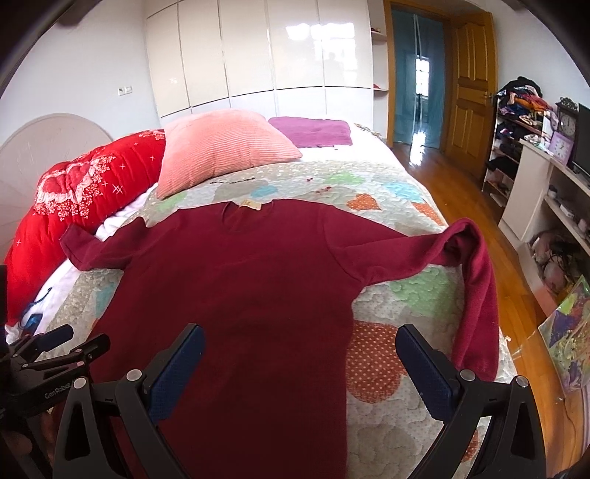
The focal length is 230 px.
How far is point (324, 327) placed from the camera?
22.1cm

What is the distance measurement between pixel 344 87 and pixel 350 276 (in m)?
2.01

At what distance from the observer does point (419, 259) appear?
0.850ft

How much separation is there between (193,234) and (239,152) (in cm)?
30.0

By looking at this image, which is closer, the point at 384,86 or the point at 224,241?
the point at 224,241

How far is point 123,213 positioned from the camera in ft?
1.77

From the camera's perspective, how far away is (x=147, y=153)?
58.3 centimetres

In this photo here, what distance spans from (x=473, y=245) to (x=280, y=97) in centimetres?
201.1

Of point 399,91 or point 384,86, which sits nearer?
point 384,86

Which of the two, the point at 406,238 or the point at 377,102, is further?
the point at 377,102

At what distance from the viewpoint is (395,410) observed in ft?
0.52

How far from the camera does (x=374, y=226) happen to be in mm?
333

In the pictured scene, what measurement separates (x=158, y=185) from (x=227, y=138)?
228 mm

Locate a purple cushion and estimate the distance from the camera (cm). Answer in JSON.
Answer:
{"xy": [313, 131], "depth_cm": 76.6}

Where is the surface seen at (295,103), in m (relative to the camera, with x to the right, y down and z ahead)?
(-0.006, -1.388, 1.643)

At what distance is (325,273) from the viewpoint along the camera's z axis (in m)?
0.27

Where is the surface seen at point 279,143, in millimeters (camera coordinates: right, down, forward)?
(-46, -326, 568)

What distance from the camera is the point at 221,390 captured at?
179mm
